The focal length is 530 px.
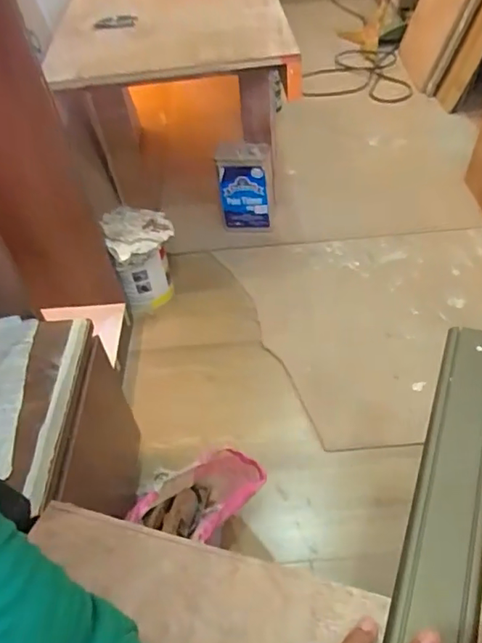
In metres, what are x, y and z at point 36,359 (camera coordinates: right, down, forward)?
(-0.302, 0.065, 0.837)

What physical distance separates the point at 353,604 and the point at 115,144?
1498 millimetres

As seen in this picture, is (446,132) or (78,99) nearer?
(78,99)

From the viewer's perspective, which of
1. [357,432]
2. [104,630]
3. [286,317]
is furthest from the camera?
[286,317]

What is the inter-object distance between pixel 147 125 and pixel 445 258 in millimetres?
1429

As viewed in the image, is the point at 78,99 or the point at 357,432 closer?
the point at 357,432

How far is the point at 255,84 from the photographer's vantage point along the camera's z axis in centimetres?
154.7

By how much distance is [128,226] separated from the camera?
1.383m

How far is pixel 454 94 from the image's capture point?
6.929 ft

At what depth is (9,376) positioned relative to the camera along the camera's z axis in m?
0.823

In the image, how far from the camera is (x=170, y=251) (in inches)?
66.02

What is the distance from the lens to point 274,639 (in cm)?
36.0

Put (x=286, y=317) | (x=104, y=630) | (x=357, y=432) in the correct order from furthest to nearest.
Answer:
(x=286, y=317) → (x=357, y=432) → (x=104, y=630)

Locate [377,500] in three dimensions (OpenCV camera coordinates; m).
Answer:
(0.281, 0.370, 1.023)

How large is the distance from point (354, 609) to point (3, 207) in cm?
116.7

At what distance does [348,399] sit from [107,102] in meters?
1.030

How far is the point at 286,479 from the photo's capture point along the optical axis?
1.078 metres

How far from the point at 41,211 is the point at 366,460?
2.983 ft

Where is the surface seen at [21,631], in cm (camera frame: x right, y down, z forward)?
(-12.2, 17.6, 29.3)

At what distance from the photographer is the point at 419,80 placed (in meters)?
2.395

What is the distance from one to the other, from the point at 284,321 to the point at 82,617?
1115 millimetres

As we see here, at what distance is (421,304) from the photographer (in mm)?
1380
